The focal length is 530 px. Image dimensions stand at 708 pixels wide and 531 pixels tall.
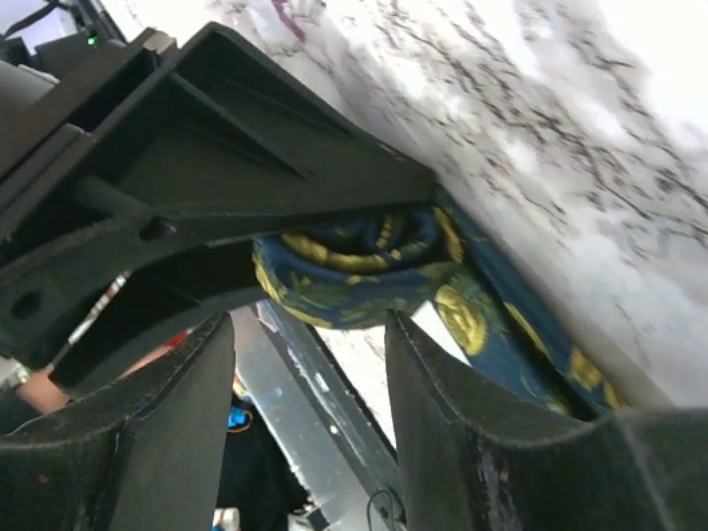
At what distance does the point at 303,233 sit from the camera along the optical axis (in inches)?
6.20

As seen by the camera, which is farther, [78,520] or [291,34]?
[291,34]

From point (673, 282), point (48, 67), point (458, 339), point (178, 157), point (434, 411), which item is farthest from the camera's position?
point (48, 67)

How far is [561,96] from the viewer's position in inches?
4.39

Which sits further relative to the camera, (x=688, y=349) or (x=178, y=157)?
(x=178, y=157)

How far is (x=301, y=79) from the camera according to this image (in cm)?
20.5

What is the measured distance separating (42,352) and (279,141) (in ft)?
0.297

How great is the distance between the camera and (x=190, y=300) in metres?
0.169

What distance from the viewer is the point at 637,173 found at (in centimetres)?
10.6

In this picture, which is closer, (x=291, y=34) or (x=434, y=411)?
(x=434, y=411)

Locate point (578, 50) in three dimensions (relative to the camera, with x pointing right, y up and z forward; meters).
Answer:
(0.044, 0.042, 0.103)

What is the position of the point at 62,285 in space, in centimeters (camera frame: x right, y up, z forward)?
(-6.6, -0.5, 11.6)

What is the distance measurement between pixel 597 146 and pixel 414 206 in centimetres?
6.0

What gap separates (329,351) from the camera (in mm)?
372

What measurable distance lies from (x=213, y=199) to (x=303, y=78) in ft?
0.286

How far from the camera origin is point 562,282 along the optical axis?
0.139m

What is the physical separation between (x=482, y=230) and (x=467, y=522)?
105 mm

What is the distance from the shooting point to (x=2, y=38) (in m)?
0.457

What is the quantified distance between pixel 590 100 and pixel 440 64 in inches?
1.72

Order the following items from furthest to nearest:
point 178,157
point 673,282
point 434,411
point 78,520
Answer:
1. point 178,157
2. point 673,282
3. point 434,411
4. point 78,520

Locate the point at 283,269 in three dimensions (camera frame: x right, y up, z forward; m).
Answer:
(-0.021, -0.001, 0.156)

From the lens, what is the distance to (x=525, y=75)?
0.117 meters

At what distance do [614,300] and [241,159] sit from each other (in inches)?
4.06
